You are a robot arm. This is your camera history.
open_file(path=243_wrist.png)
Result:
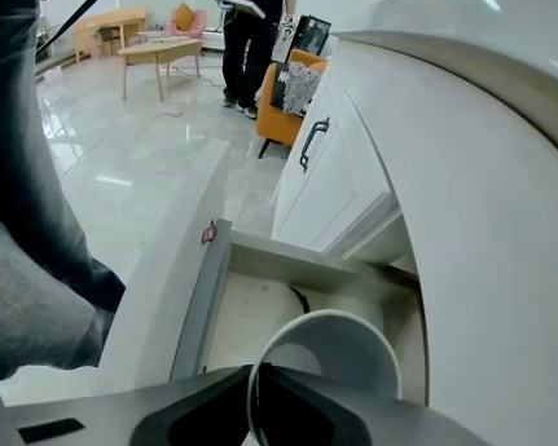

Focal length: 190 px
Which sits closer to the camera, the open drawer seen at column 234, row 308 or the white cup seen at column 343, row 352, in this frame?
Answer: white cup
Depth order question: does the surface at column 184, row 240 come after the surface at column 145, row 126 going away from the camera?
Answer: no
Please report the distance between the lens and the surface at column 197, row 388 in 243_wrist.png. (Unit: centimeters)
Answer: 5.6
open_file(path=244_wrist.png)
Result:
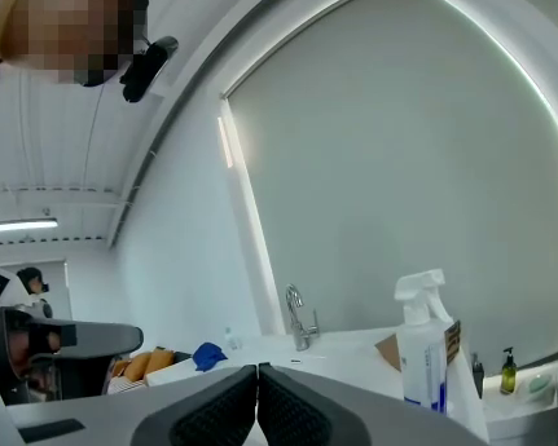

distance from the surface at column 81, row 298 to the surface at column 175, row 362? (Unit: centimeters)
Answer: 310.7
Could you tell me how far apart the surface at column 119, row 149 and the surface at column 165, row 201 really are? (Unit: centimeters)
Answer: 106.1
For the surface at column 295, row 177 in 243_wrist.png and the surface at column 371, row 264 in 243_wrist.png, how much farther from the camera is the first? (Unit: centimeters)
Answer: 36.6
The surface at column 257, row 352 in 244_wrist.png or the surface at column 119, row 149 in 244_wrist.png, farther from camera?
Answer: surface at column 119, row 149 in 244_wrist.png
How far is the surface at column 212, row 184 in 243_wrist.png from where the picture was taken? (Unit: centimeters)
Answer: 11.3
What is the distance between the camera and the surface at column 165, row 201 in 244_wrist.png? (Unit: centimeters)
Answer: 166.7
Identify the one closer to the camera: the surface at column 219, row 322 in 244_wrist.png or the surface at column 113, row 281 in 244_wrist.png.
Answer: surface at column 219, row 322 in 244_wrist.png
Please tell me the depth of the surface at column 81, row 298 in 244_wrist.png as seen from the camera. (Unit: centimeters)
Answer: 243.0
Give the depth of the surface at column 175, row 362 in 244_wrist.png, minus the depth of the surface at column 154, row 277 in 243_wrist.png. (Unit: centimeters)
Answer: 117.4
